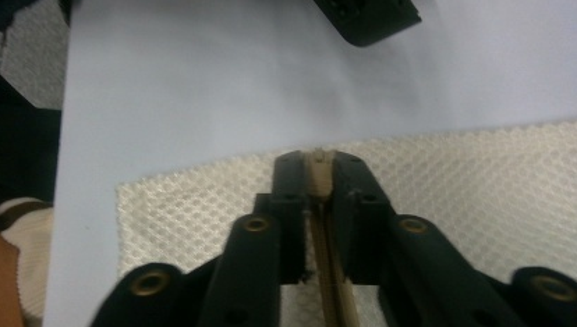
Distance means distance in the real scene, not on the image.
the point at (x=232, y=173) → the point at (x=406, y=313) length ... 8 centimetres.
camera-to-point at (x=62, y=32) distance ... 111 centimetres.
sensor-to-point at (x=406, y=313) distance ... 6 centimetres.
distance camera to the point at (x=232, y=173) ... 12 centimetres.
the point at (x=335, y=95) camera distance ... 14 centimetres.
the point at (x=498, y=202) z distance from camera ... 12 centimetres.
measured distance the point at (x=328, y=273) to the point at (x=498, y=202) ... 8 centimetres.
